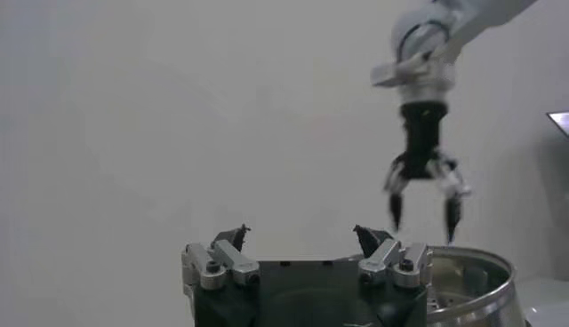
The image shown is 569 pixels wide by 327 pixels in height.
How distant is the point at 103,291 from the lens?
23.91 inches

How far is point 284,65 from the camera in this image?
2.399 ft

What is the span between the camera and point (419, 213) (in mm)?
783

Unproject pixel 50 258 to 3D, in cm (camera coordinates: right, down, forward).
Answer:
(-48.3, 19.1, 59.2)

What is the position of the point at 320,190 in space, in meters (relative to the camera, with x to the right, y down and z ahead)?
(0.085, 0.064, 0.726)

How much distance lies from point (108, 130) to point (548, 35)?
1351 mm

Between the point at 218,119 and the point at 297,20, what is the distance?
1.081 ft

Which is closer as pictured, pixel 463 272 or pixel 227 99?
pixel 463 272

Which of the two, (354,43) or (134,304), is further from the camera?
(354,43)

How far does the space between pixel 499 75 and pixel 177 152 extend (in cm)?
98.3

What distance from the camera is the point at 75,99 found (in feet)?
2.030

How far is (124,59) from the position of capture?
0.645 metres

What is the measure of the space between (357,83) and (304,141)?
0.718 feet

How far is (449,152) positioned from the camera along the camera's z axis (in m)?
0.838

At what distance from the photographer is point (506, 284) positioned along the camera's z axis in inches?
11.03

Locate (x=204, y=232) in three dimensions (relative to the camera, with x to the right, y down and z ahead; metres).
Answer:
(-0.183, 0.153, 0.659)

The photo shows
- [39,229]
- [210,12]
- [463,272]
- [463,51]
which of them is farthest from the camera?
[463,51]

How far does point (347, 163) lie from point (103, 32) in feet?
2.093

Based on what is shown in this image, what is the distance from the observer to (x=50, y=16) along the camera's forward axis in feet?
2.021

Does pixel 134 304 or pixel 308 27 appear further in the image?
pixel 308 27

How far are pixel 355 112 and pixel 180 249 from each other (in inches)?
21.34

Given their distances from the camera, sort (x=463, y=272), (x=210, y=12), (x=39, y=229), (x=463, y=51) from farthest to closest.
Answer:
(x=463, y=51) > (x=210, y=12) > (x=39, y=229) > (x=463, y=272)

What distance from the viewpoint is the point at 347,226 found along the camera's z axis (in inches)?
28.75
